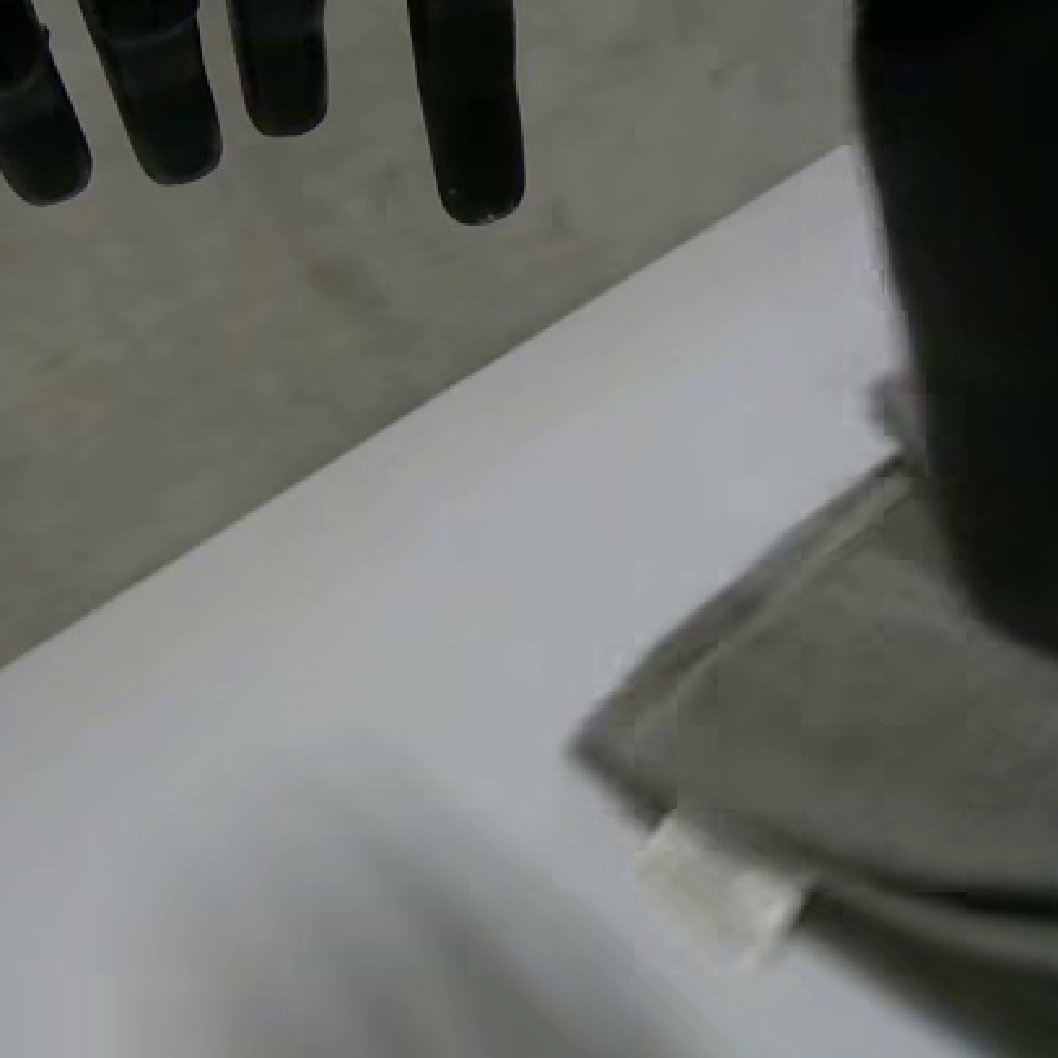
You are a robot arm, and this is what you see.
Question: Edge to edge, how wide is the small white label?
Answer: around 2.4 cm

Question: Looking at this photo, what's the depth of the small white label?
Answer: around 23.7 cm

